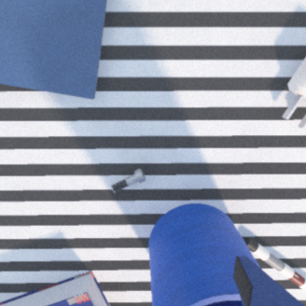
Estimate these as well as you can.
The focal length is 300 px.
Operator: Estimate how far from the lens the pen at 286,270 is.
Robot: about 22.9 cm
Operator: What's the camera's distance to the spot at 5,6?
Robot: about 17.4 cm
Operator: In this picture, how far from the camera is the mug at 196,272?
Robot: about 14.9 cm
